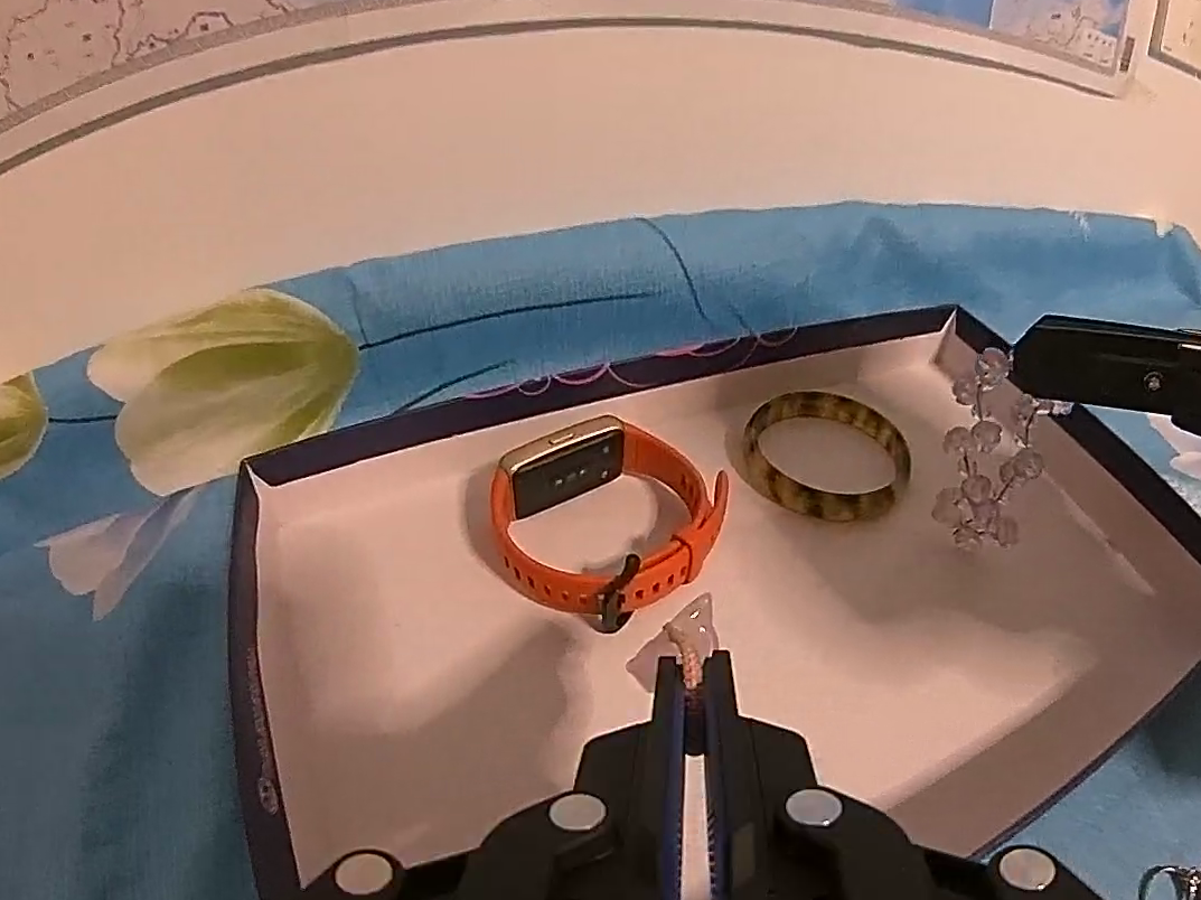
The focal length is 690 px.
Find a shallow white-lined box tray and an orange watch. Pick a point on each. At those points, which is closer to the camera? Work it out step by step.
Shallow white-lined box tray: at (410, 699), depth ≈ 16.8 cm
Orange watch: at (571, 461), depth ≈ 21.4 cm
Comparison: 16.8 < 21.4
Answer: shallow white-lined box tray
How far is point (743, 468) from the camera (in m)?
0.239
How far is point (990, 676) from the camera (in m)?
0.187
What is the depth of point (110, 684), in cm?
15.1
